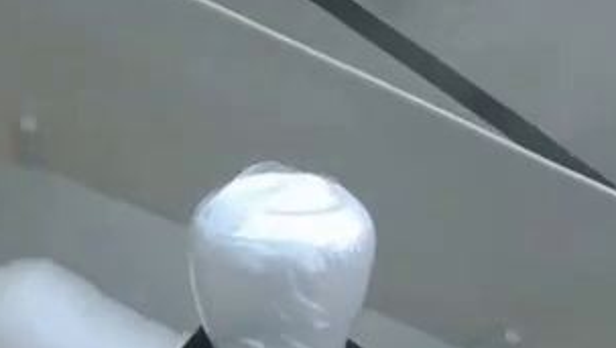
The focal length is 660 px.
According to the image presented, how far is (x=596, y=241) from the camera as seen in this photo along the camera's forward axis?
0.497 ft

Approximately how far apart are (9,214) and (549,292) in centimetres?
14.1

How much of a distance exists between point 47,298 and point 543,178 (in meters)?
0.115

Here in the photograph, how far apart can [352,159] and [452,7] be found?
60.24 inches

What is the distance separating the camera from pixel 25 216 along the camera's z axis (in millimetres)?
172

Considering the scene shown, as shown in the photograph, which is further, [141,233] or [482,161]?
[141,233]

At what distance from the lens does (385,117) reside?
0.137 meters

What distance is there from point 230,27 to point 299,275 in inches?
2.39

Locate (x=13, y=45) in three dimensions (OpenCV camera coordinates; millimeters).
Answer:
(-64, -28, 137)

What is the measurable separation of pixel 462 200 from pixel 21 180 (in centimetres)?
11.6

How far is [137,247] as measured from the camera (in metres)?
0.181

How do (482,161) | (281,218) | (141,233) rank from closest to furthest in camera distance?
(281,218) → (482,161) → (141,233)

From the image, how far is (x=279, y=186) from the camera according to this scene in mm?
92

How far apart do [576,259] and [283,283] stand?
9.5 cm

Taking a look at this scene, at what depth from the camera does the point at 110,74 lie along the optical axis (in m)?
0.143

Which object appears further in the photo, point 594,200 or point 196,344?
point 594,200

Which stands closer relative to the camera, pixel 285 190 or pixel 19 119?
pixel 285 190

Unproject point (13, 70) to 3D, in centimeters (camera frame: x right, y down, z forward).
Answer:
(-6.7, -2.4, 14.4)

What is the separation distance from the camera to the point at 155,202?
7.12 inches

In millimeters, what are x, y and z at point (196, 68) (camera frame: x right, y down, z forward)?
(-24, -22, 137)

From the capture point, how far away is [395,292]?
18.4 centimetres

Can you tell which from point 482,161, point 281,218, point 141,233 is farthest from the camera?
point 141,233

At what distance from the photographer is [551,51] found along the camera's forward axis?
1.664m
